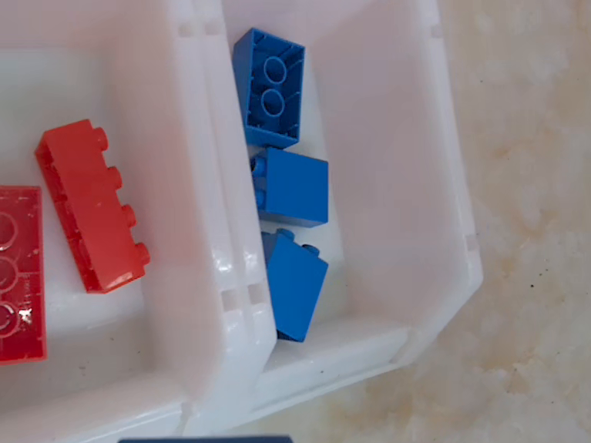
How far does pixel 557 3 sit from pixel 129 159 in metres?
0.373

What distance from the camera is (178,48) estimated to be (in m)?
0.174

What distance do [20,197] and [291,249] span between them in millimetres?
121

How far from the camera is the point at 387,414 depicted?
0.312 m

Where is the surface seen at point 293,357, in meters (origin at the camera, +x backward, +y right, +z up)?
(-0.233, -0.003, -0.057)

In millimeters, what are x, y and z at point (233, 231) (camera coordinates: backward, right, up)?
(-178, -23, -3)

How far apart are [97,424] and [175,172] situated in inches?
3.60

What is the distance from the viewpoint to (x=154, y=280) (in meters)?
0.217

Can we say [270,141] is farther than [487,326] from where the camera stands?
No

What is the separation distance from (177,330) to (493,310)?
0.243 m

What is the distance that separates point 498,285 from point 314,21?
0.213m

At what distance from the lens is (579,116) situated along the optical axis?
447 mm

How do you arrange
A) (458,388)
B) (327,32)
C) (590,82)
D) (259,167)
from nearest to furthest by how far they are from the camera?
(259,167)
(327,32)
(458,388)
(590,82)

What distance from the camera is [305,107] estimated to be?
0.985 ft

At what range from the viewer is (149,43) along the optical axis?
18.7 cm

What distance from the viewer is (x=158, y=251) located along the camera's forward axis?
210 mm

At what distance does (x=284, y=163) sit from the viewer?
0.268 m

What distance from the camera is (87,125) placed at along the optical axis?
197 millimetres

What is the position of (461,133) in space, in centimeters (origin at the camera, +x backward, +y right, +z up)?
(-37.1, 10.5, 5.4)

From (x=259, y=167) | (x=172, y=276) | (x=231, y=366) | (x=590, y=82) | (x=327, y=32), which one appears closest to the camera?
(x=231, y=366)

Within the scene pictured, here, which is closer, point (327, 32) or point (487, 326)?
point (327, 32)

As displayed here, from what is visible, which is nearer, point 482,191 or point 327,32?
point 327,32

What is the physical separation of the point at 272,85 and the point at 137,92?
0.078 meters
